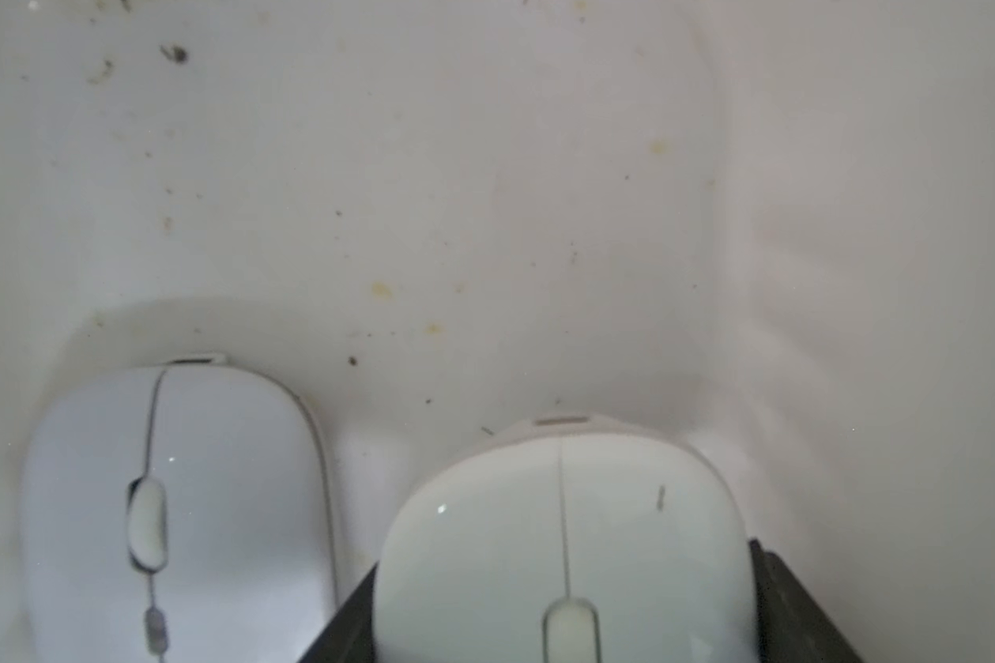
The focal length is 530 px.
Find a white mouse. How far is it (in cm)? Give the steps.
Position in the image: (567, 643)
Endpoints: (375, 595), (754, 595)
Apparent size = 754 - 375 = 379 px
Real size ≈ 5.3 cm
Distance from the camera = focal length · real size / apparent size = 530 · 5.3 / 379 = 7.4 cm
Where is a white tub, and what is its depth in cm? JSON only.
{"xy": [752, 189], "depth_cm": 10.3}
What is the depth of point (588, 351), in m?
0.110
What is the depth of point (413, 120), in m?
0.098
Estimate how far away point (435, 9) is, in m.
0.093
